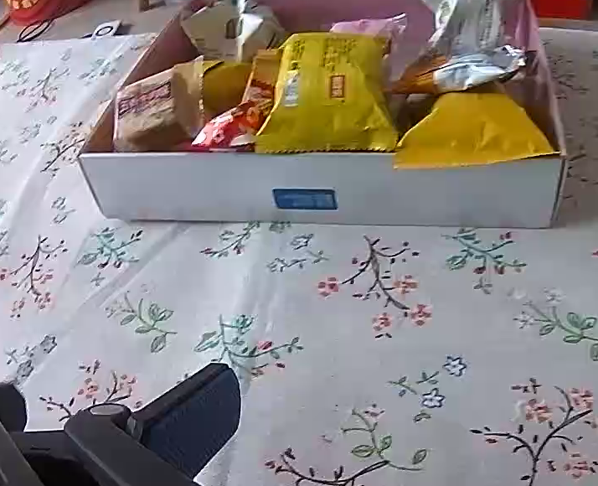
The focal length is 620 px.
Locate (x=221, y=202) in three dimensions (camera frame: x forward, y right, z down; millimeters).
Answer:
(321, -40, -20)

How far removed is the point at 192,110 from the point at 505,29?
20.1cm

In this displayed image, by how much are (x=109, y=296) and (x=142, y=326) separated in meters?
0.031

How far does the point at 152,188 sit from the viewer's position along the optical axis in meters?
0.325

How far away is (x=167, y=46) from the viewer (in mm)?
407

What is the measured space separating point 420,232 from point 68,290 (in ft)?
0.625

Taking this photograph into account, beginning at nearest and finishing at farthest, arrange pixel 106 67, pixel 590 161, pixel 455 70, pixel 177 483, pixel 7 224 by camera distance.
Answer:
pixel 177 483
pixel 455 70
pixel 590 161
pixel 7 224
pixel 106 67

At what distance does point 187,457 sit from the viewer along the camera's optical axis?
11.0 cm

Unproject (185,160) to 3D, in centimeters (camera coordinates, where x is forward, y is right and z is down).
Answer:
(30.3, -5.7, -4.0)

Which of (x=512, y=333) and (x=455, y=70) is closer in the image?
(x=512, y=333)

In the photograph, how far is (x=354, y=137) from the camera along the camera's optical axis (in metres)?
0.285

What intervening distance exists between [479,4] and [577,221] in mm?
154

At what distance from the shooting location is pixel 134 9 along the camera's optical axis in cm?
130.5

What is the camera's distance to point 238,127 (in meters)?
0.297

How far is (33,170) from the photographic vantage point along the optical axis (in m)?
0.403

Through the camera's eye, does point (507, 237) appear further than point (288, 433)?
Yes

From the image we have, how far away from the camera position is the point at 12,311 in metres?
0.319

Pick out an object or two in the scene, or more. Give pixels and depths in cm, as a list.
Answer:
- flowery table (413, 302): 27.8 cm
- box (321, 205): 30.8 cm
